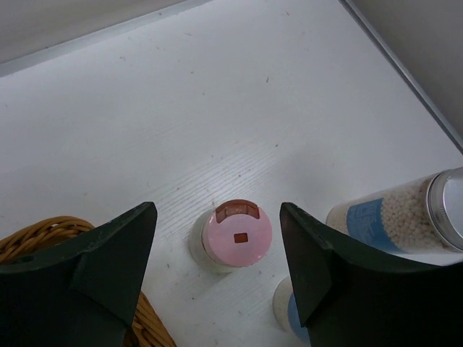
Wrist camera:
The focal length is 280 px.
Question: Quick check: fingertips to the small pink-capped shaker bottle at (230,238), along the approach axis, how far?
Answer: 0.009 m

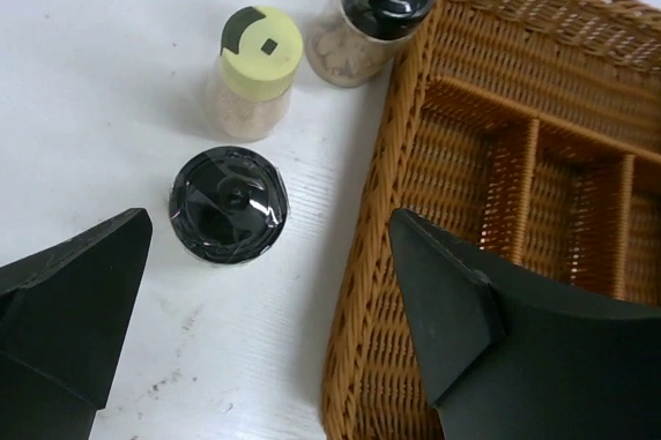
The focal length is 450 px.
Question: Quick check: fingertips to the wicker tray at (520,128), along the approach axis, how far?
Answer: 0.158 m

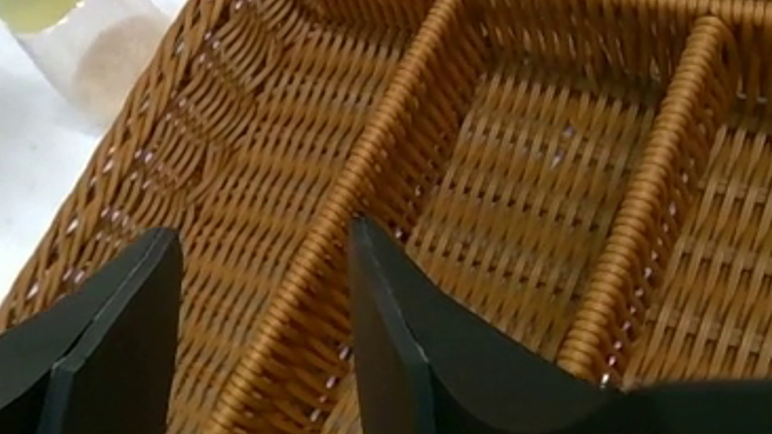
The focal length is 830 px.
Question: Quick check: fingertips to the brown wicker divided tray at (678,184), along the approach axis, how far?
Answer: 0.062 m

